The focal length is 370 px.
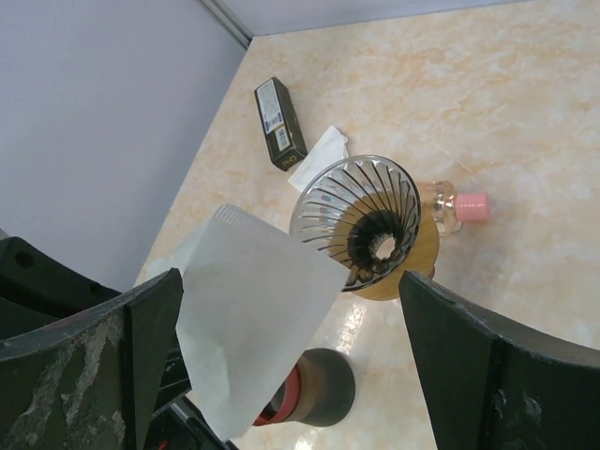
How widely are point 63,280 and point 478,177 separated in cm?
43.2

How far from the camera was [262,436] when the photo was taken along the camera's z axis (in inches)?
19.03

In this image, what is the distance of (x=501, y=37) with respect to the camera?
0.48m

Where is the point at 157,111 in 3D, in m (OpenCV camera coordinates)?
(-0.303, -0.248, 0.774)

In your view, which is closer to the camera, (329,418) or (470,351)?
(470,351)

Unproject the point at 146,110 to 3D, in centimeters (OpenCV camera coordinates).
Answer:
(-31.8, -24.5, 75.8)

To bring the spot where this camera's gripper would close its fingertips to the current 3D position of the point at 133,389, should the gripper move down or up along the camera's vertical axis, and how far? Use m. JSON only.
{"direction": "down", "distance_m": 0.026}

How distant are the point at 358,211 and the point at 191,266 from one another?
0.20m

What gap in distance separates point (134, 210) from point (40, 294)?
0.70 m

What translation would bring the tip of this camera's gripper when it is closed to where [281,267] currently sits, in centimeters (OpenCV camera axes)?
(-0.5, -0.1, 2.7)

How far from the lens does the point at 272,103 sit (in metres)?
0.65

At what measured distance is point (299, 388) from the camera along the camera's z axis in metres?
0.36

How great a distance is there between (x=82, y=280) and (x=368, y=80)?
0.54 metres

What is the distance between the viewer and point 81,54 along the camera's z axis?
65.1cm

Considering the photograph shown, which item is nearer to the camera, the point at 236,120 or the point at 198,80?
the point at 236,120

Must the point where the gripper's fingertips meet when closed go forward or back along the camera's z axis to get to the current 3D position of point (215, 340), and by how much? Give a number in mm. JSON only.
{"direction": "forward", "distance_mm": 21}

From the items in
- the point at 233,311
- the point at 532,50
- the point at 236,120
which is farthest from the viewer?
the point at 236,120

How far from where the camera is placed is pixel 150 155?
78.8 centimetres

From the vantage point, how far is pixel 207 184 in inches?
29.26

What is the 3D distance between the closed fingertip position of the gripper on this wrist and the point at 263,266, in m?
0.03

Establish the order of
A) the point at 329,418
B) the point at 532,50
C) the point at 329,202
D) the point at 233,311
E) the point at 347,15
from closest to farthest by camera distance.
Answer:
the point at 233,311, the point at 329,202, the point at 329,418, the point at 532,50, the point at 347,15

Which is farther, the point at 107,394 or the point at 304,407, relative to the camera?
the point at 304,407

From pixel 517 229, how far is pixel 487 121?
14.7 cm

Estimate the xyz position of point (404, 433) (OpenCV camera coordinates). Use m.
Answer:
(0.112, 0.220, 0.390)

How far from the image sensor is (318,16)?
0.70 metres

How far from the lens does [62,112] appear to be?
0.65 metres

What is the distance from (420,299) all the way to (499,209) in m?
0.34
